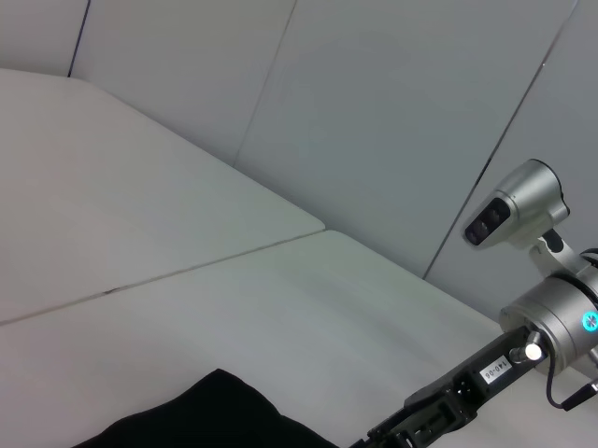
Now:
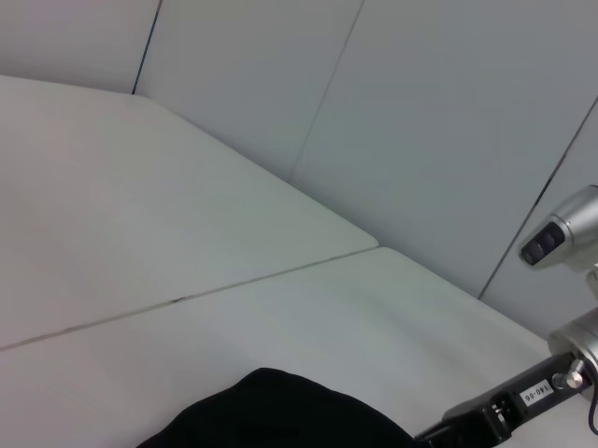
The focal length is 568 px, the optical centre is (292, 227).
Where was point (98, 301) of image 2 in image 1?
[24, 295]
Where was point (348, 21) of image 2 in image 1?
[289, 0]
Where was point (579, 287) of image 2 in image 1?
[519, 264]
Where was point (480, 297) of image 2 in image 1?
[425, 277]
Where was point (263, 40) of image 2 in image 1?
[203, 20]
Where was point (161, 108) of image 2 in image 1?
[98, 92]
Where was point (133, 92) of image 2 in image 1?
[68, 75]
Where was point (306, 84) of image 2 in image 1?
[249, 66]
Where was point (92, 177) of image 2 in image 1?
[20, 164]
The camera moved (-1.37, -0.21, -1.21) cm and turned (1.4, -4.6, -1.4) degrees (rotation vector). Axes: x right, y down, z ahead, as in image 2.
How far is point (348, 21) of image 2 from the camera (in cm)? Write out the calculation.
Same point in image 1: (289, 0)
Lens distortion: small
With the camera's turn undone = (289, 0) rotated by (-1.4, 4.6, 1.4) degrees = (340, 16)
Disparity in x = 340 - 348 = -8 px, too small to triangulate
Depth ≈ 93.8 cm
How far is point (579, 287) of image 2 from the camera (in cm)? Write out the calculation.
Same point in image 1: (519, 264)
Lens distortion: small
With the camera's turn undone = (519, 264) rotated by (-1.4, 4.6, 1.4) degrees = (573, 286)
Disparity in x = 573 - 579 = -6 px, too small to triangulate
Depth ≈ 80.6 cm
